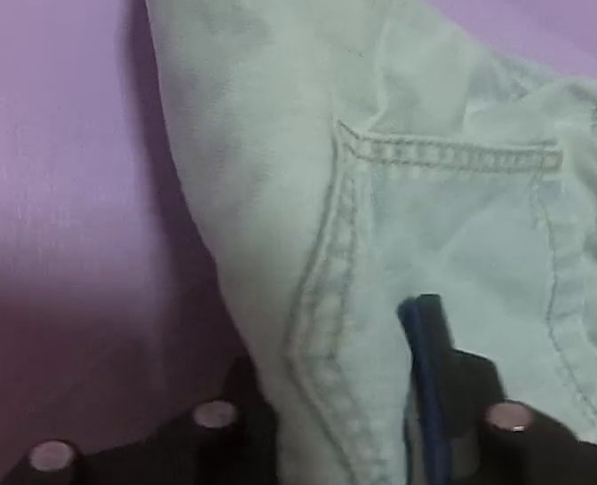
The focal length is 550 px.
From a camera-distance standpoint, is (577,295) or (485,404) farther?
(577,295)

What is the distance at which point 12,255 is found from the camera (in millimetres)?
113

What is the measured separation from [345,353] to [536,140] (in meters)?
0.10

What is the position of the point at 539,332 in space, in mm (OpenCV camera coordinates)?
(67, 27, 143)

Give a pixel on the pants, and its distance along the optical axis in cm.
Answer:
[370, 162], 12.6 cm

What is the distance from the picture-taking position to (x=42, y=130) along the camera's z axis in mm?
122

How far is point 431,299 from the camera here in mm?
109

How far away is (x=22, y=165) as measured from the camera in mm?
118

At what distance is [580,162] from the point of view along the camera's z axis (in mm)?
160

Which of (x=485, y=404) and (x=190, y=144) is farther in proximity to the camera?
(x=190, y=144)

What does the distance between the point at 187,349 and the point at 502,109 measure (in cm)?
11.5

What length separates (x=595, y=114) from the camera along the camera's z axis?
16.8 cm

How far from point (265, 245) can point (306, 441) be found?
0.04 m

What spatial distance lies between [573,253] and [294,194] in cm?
9.6

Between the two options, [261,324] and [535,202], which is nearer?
[261,324]

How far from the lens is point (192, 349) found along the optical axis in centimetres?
12.3

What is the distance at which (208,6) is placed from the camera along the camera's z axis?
0.382 feet

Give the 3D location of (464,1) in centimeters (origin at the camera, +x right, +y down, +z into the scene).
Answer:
(6.6, -9.8, 19.9)
